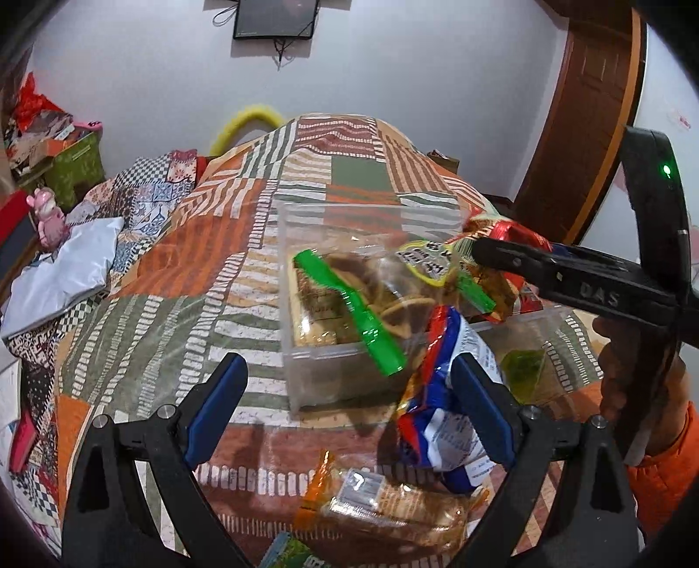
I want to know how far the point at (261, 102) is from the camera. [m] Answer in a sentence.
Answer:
The camera sees the point at (261, 102) at a depth of 1.153 metres.
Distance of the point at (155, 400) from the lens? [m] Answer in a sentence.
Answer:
In this image, the depth of the point at (155, 400) is roughly 0.144 metres.
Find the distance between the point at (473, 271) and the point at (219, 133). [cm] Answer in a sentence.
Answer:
From the point at (473, 271) to the point at (219, 133) it is 154.5 centimetres.
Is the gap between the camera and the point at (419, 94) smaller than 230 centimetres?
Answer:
Yes
